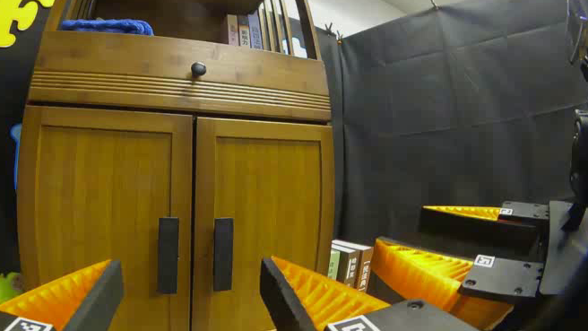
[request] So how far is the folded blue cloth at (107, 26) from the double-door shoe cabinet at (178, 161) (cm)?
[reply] 33.7 cm
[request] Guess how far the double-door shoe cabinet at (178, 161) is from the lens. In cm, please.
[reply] 42.1 cm
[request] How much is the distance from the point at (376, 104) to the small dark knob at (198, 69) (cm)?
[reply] 114.2 cm
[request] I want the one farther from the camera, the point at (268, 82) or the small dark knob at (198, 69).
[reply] the point at (268, 82)
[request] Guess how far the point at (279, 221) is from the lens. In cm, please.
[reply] 51.2 cm
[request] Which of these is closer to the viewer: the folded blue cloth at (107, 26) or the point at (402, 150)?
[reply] the folded blue cloth at (107, 26)
